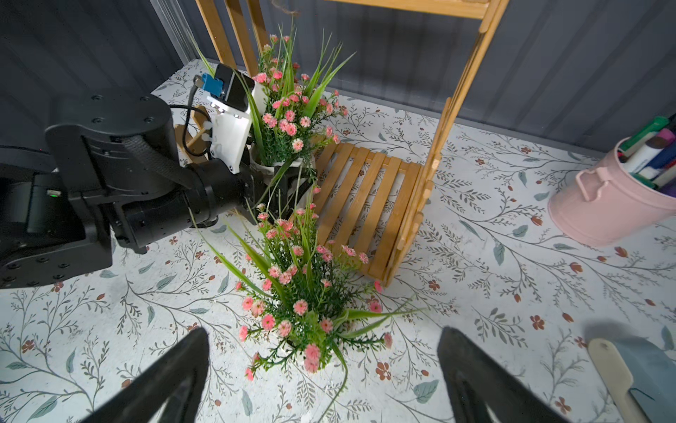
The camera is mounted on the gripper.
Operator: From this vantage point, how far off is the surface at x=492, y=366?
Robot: The distance between the camera and the surface at x=492, y=366 comes out to 7cm.
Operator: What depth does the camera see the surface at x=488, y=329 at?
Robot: The photo places the surface at x=488, y=329 at a depth of 31cm.
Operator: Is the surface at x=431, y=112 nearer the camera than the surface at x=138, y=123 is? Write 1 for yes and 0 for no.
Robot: 0
